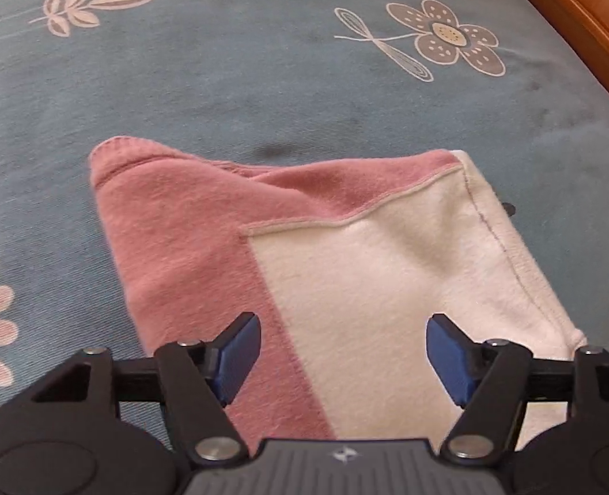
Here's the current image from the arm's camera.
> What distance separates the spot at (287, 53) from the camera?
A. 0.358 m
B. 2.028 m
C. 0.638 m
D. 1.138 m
A.
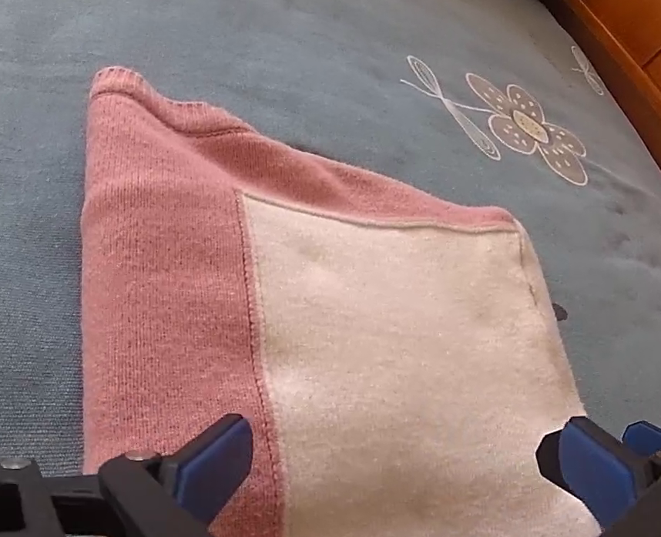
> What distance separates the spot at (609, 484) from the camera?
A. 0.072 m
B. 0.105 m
B.
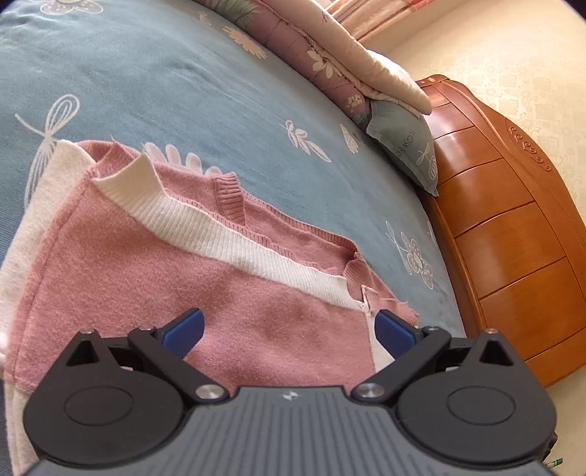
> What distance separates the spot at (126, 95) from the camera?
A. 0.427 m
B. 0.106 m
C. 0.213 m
C.
